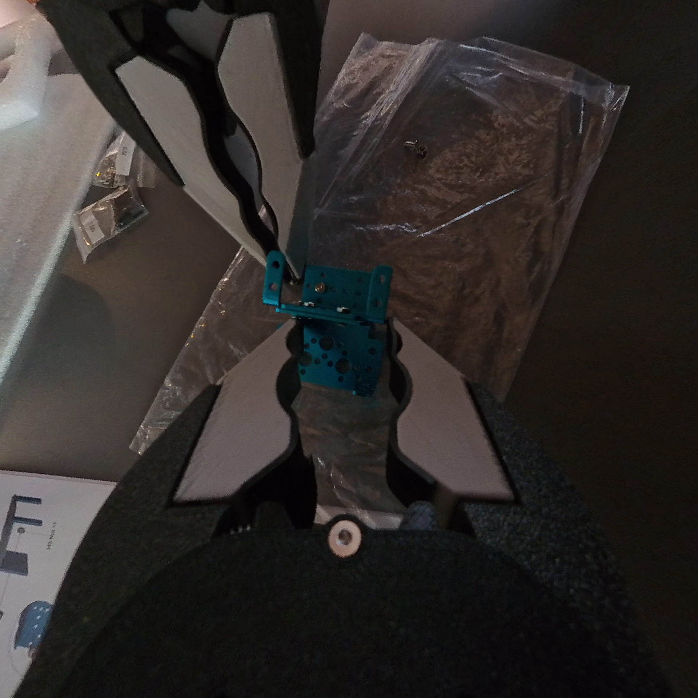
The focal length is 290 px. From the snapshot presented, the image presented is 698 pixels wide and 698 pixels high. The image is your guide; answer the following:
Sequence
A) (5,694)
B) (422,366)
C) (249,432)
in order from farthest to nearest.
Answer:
(5,694) > (422,366) > (249,432)

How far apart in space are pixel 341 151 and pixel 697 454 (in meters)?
0.237

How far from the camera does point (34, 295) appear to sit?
21.3 cm

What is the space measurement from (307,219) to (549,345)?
0.132 metres

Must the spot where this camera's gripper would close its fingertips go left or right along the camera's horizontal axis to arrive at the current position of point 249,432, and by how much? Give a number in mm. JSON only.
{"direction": "left", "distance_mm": 26}

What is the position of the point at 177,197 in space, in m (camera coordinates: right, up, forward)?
(-0.123, 0.109, 0.211)

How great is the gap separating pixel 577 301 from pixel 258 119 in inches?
6.41

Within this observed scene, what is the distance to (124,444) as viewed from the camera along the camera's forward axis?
0.573ft

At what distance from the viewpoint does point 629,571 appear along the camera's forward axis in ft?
0.381

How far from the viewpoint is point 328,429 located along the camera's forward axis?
0.153m

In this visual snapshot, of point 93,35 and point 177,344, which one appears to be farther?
point 177,344

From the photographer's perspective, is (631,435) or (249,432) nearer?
(249,432)

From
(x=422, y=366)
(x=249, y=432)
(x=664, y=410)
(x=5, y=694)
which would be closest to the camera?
(x=249, y=432)

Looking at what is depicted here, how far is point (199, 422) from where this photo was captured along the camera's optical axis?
7.9cm

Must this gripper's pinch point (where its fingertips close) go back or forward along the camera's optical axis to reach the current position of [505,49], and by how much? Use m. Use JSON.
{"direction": "forward", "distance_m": 0.030}

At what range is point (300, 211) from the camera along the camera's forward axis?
0.138 metres

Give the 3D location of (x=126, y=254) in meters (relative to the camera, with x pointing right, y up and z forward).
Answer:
(-0.158, 0.067, 0.208)

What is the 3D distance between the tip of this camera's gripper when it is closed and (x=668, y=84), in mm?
214

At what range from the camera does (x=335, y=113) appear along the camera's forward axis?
0.650 feet

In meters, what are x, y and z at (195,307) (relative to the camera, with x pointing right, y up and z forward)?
(-0.098, 0.027, 0.187)

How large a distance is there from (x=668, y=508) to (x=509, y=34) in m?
0.272

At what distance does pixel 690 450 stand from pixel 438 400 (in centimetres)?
12.3

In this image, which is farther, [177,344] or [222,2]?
[177,344]

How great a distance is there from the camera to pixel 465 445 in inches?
2.87

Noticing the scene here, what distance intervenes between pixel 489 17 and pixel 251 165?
0.187 meters

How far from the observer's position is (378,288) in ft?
0.421

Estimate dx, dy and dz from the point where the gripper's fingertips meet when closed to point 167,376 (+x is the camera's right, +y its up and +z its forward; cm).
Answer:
(-11.0, -3.1, 2.6)
